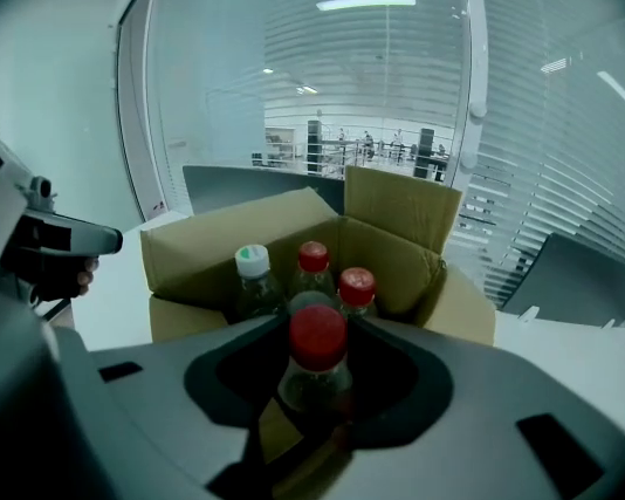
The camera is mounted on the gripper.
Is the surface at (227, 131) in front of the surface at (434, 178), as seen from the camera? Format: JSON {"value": false}
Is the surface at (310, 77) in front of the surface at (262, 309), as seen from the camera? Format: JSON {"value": false}
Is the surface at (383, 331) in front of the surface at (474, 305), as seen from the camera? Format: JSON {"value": true}
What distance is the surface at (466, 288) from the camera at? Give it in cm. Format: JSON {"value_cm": 16.7}
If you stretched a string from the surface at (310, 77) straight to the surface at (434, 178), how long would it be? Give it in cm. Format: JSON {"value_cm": 36.6}
